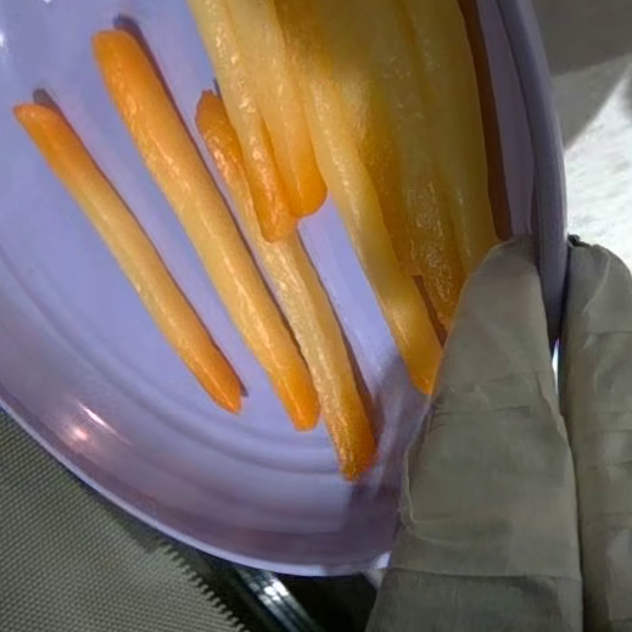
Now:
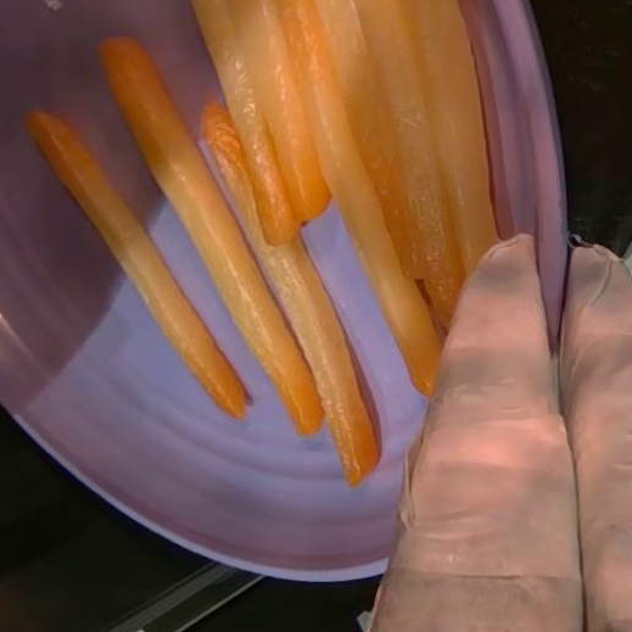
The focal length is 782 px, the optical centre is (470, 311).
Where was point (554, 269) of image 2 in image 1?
on the gripper
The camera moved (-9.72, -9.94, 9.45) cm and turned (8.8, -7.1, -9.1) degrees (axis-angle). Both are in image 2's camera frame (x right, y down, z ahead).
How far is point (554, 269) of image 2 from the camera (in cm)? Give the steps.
Same point in image 1: it moves with the camera, so can't triangulate
Estimated depth: about 11.8 cm
